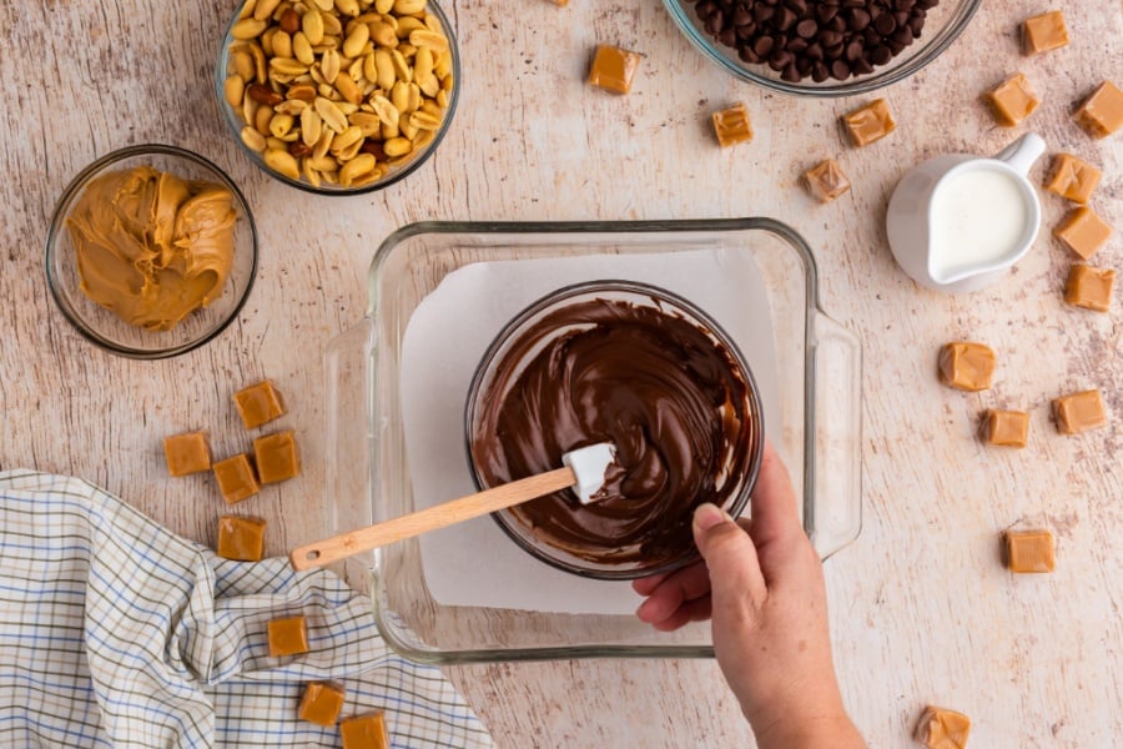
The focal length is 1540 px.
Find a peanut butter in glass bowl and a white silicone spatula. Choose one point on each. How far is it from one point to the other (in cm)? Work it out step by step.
Peanut butter in glass bowl: at (151, 252), depth ~ 74.5 cm
White silicone spatula: at (468, 507), depth ~ 68.6 cm
Gap across the image ~ 19.7 cm
Depth gap = 74.5 - 68.6 = 5.9 cm
Straight-line distance = sqrt(gap across the image**2 + depth gap**2) = sqrt(19.7**2 + 5.9**2) = 20.6 cm
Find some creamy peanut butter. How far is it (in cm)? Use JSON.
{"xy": [152, 245], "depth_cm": 74.6}
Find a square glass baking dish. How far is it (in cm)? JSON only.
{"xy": [386, 455], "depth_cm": 75.4}
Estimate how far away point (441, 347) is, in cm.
74.5
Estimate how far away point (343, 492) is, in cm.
78.6
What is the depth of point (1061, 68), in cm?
80.4
